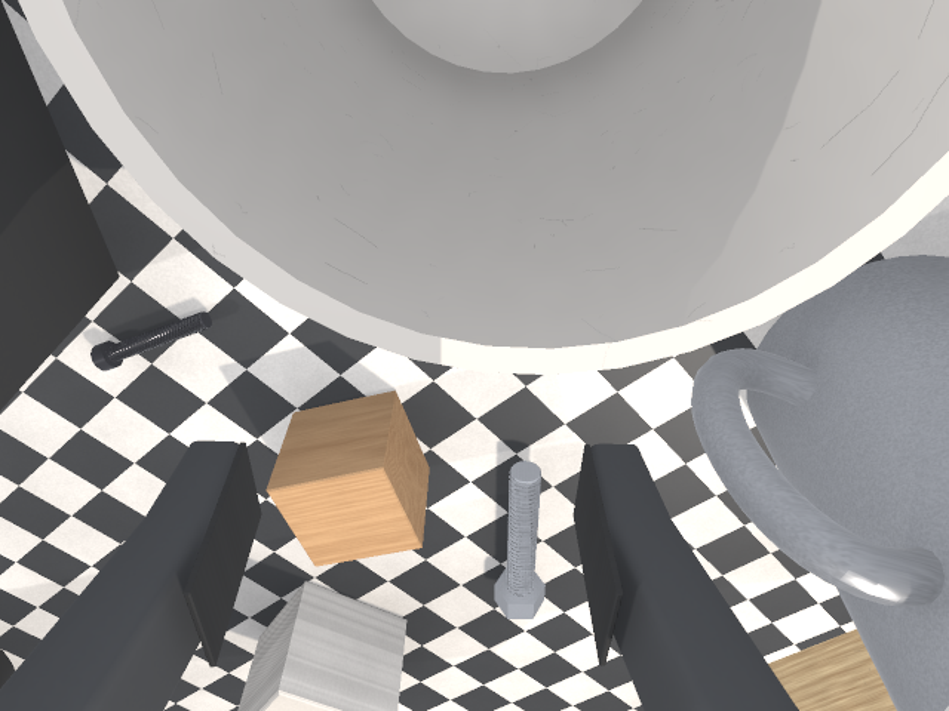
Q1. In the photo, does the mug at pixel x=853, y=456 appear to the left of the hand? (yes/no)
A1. No

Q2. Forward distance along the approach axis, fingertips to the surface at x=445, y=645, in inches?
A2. Approximately 2.7 inches

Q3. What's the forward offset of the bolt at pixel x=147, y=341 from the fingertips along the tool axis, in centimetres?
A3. Approximately 6.5 centimetres

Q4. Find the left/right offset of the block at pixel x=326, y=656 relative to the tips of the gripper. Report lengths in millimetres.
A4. 40 millimetres to the left

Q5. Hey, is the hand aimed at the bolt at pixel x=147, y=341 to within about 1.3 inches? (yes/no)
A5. No

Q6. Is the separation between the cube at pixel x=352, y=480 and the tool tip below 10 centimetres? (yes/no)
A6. Yes

